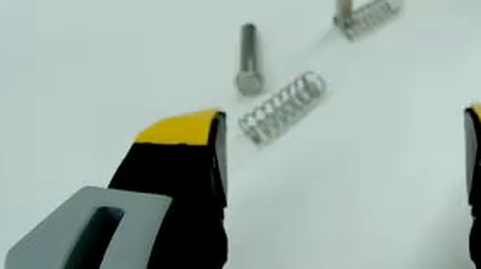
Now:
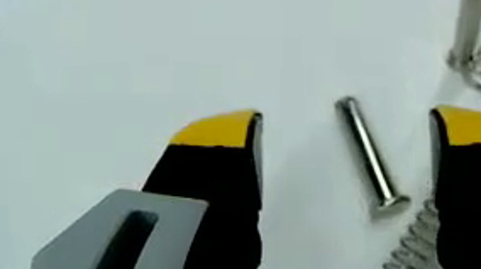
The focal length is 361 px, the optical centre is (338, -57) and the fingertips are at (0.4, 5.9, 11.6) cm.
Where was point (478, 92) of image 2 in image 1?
[348, 40]
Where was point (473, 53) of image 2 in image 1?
[350, 14]
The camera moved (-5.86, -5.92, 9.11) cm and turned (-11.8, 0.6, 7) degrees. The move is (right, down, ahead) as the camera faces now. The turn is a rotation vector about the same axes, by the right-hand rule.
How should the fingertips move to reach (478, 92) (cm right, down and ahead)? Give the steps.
Same point in image 1: (348, 40)
Lens distortion: too large to triangulate
Depth ≈ 15.7 cm
Right of the camera ≈ 6.9 cm
Down from the camera ≈ 7.3 cm
From the fingertips = (right, down, depth) - fingertips = (6.9, 7.3, 15.7) - (0.4, 5.9, 11.6) = (6.5, 1.4, 4.1) cm
Is that point where the fingertips would close? no
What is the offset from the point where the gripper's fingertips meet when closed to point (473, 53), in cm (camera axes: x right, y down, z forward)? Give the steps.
Same point in image 1: (350, 14)
Lens distortion: too large to triangulate
Depth ≈ 16.8 cm
Right of the camera ≈ 6.8 cm
Down from the camera ≈ 5.6 cm
From the fingertips = (right, down, depth) - fingertips = (6.8, 5.6, 16.8) - (0.4, 5.9, 11.6) = (6.4, -0.3, 5.2) cm
Is that point where the fingertips would close? no
